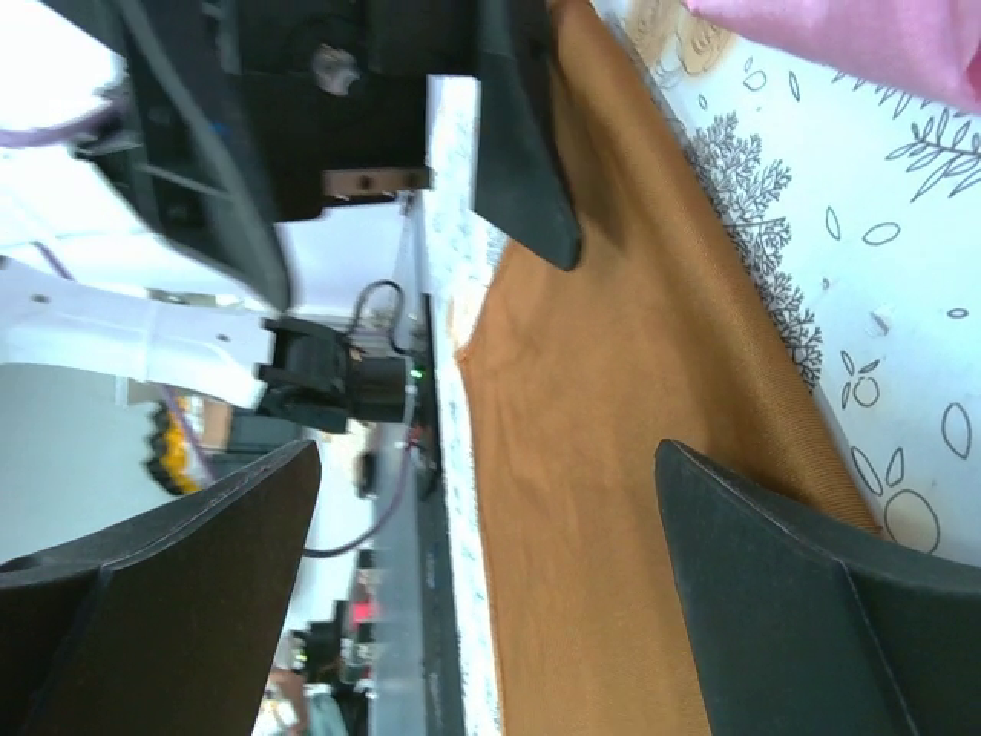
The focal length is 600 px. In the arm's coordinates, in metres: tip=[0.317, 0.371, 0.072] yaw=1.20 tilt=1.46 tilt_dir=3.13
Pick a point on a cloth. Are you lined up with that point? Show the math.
Cloth: pixel (646, 345)
Going straight down, the gripper lands at: (682, 464)
Offset right in the picture ≈ -0.011 m
Offset up in the picture ≈ 0.039 m
Picture right, in the arm's axes = (cos(yaw), sin(yaw)) = (cos(1.20), sin(1.20)) = (0.362, 0.932)
Picture up, in the arm's axes = (-sin(yaw), cos(yaw)) = (-0.932, 0.362)
Move = offset right · picture right + offset up · picture up = -0.011 · (0.362, 0.932) + 0.039 · (-0.932, 0.362) = (-0.040, 0.004) m
New position = tip + move = (0.317, 0.371) + (-0.040, 0.004) = (0.277, 0.375) m
Distance to move = √((-0.040)² + 0.004²) = 0.040 m
Lined up (within 0.02 m)? 0.040 ≥ 0.02, so no
